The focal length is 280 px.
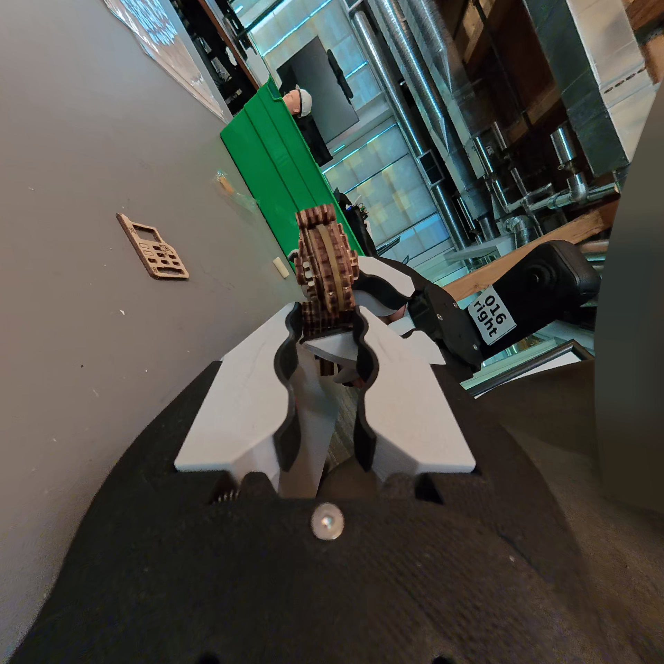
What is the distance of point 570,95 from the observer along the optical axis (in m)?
2.013

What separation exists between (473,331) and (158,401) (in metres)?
0.225

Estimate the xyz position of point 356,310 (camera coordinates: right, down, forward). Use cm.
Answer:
(1.1, -1.0, 12.5)

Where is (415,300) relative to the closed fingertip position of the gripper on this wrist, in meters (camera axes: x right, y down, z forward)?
(0.065, -0.010, 0.065)

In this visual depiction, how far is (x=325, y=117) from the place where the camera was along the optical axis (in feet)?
15.103

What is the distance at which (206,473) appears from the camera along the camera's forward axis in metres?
0.062

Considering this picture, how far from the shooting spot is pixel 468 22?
11.115 ft

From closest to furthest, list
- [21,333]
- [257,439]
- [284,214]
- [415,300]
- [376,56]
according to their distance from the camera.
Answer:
[257,439] < [21,333] < [415,300] < [284,214] < [376,56]

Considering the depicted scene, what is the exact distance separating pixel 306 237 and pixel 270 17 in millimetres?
7334

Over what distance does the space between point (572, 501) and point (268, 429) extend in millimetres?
210

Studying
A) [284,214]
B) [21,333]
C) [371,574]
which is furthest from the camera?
[284,214]

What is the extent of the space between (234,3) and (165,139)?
6.709m

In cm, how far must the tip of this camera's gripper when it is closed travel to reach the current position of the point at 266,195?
32.4

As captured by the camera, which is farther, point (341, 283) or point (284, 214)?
point (284, 214)

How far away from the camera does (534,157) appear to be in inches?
131.84

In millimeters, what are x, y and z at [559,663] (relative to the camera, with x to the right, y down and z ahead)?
(30, 44, 37)

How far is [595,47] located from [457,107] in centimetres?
225.3

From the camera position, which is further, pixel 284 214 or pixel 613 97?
pixel 613 97

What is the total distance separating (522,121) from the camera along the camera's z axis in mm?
3308

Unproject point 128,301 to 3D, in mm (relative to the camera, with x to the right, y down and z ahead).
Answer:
(-96, -15, 131)

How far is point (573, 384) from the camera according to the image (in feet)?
0.846

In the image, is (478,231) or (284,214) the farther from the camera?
(478,231)

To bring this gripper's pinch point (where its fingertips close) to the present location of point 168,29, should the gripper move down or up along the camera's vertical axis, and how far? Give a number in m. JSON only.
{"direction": "up", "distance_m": 0.430}

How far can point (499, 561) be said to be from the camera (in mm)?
45

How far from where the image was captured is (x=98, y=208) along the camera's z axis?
0.141m

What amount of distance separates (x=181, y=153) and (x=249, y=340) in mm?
256

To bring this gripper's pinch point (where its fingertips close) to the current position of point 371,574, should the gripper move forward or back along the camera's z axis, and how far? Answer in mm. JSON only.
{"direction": "back", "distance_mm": 109}
